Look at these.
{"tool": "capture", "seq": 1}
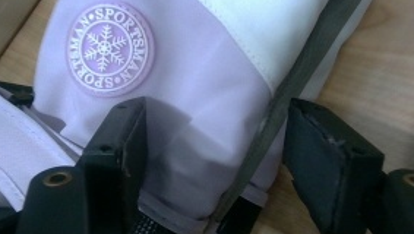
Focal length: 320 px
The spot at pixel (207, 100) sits 0.095 m from the camera.
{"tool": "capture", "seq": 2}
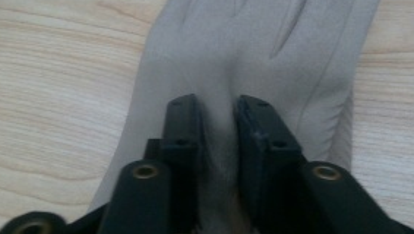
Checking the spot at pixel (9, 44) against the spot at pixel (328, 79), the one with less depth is the spot at pixel (328, 79).
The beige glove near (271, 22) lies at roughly 0.140 m from the camera.
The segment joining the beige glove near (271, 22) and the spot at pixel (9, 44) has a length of 0.136 m.
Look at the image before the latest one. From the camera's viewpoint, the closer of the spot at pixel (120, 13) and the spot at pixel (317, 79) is the spot at pixel (120, 13).
